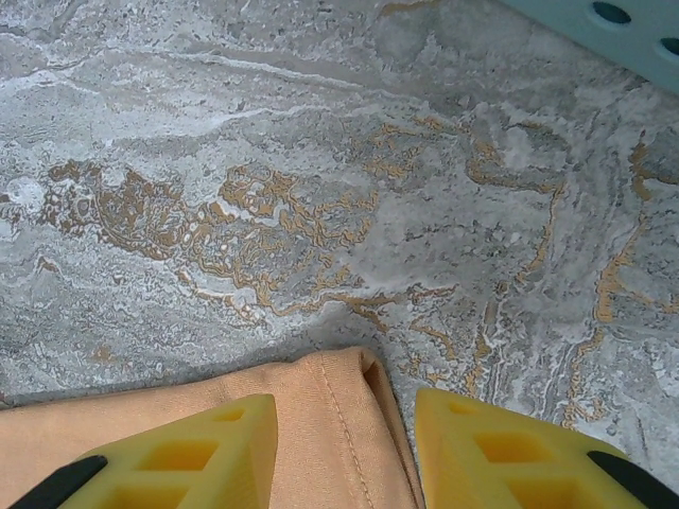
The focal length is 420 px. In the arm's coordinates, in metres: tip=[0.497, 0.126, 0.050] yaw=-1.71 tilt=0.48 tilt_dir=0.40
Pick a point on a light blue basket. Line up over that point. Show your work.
Light blue basket: at (634, 32)
Going straight down, the gripper lands at: (369, 374)
Error right in the picture ≈ 0.060 m
Error up in the picture ≈ 0.079 m
Picture right, in the arm's axes = (cos(yaw), sin(yaw)) = (cos(-1.71), sin(-1.71)) = (-0.139, -0.990)
Picture up, in the arm's axes = (-sin(yaw), cos(yaw)) = (0.990, -0.139)
Move = error right · picture right + error up · picture up = 0.060 · (-0.139, -0.990) + 0.079 · (0.990, -0.139) = (0.070, -0.070) m
Goal = tip + move = (0.497, 0.126) + (0.070, -0.070) = (0.567, 0.056) m
Length of the move = √(0.070² + (-0.070)²) = 0.099 m
Lined up to begin with (within 0.02 m)? 0.099 ≥ 0.02, so no
